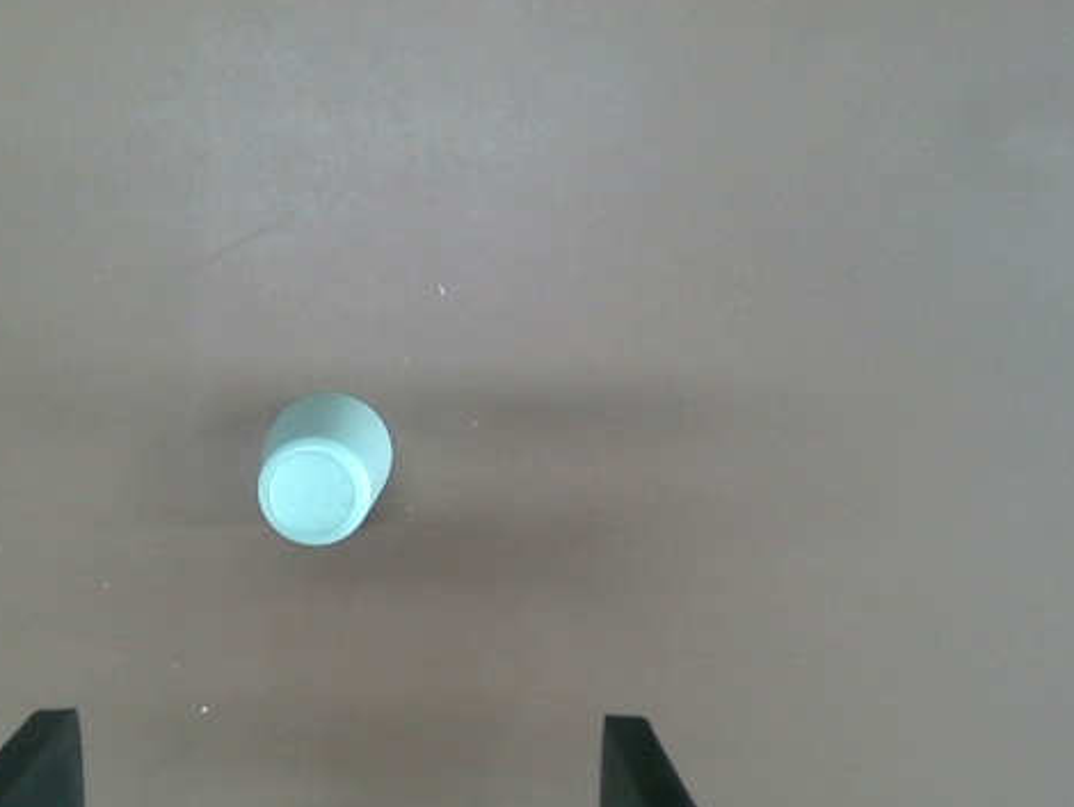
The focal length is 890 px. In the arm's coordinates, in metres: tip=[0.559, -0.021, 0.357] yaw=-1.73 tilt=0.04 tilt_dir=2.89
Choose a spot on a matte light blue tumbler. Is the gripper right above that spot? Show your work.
Matte light blue tumbler: at (325, 451)
Going straight down, the gripper lands at: (387, 424)
Gap right in the image ~ -0.029 m
Gap up in the image ~ 0.000 m
Image right, in the arm's axes = (cos(yaw), sin(yaw)) = (cos(-1.73), sin(-1.73)) = (-0.159, -0.987)
Image up, in the arm's axes = (-sin(yaw), cos(yaw)) = (0.987, -0.159)
Move = gap right * image right + gap up * image up = -0.029 * (-0.159, -0.987) + 0.000 * (0.987, -0.159) = (0.005, 0.029) m
Target = tip + move = (0.559, -0.021) + (0.005, 0.029) = (0.564, 0.008) m
Distance to move = sqrt(0.005**2 + 0.029**2) = 0.029 m
Lined up (within 0.02 m)? 0.029 >= 0.02, so no
